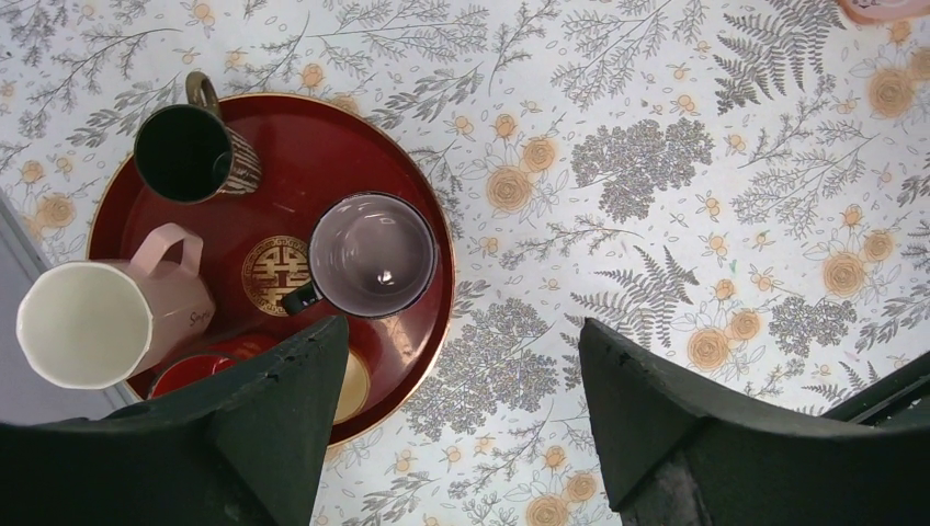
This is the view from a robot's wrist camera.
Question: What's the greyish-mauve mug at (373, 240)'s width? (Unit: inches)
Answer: 3.5 inches.

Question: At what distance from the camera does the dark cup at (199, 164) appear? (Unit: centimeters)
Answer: 37.0 centimeters.

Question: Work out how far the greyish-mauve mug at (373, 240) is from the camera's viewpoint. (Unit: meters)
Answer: 0.402 meters.

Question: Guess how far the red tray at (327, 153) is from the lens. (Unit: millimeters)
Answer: 407 millimeters.

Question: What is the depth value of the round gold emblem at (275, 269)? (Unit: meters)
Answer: 0.411 meters.

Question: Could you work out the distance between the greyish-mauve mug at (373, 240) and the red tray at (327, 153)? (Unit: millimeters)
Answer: 86 millimeters.

